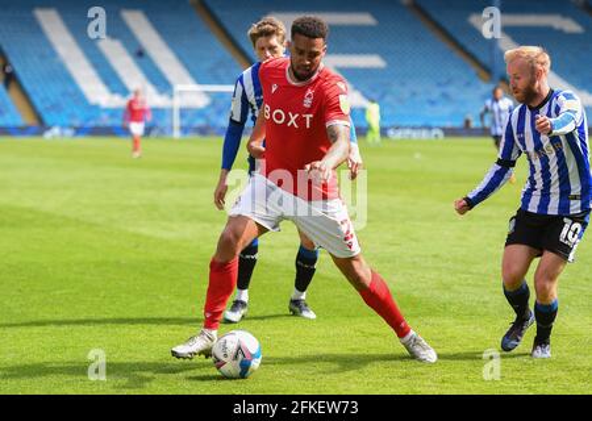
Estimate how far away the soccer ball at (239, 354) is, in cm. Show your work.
Endpoints: (212, 354), (262, 354)
True size ≈ 30.7 cm
Size in the image = 262 − 212 = 50 px
Focal length ≈ 2180 px
Distance = focal length × true size / size in the image = 2180 × 30.7 / 50 = 1338.5 cm
